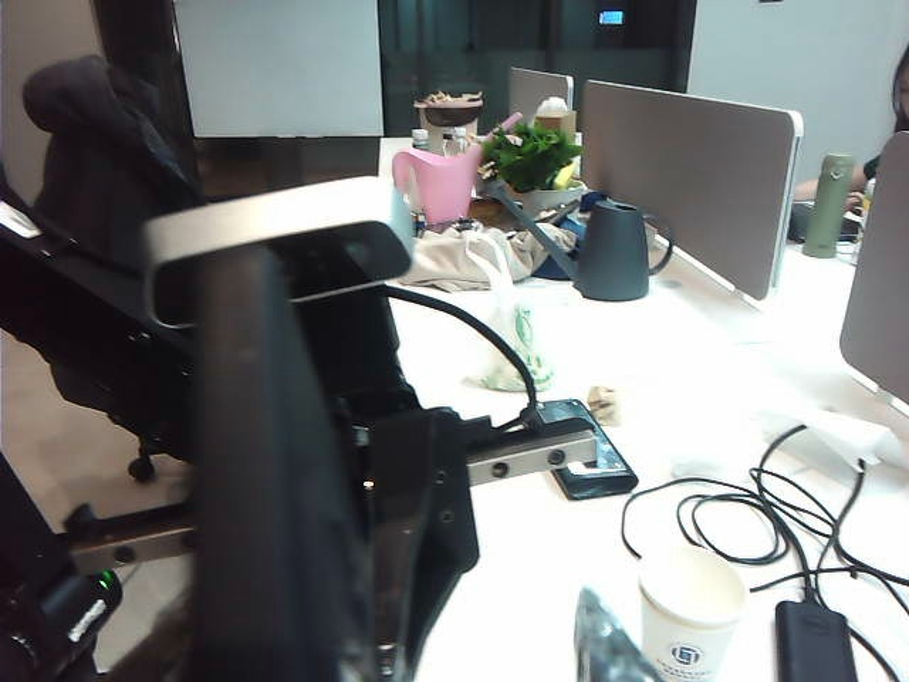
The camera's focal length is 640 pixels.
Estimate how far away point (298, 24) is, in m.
3.688
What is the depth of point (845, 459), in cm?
74.0
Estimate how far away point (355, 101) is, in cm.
395.4
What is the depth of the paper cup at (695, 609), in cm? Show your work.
Actual size ≈ 6.9 cm
Edge pixels: (641, 609), (746, 609)
Size in the image = 746 − 641 = 105 px
Distance = focal length × actual size / size in the image = 640 × 6.9 / 105 = 42.1 cm
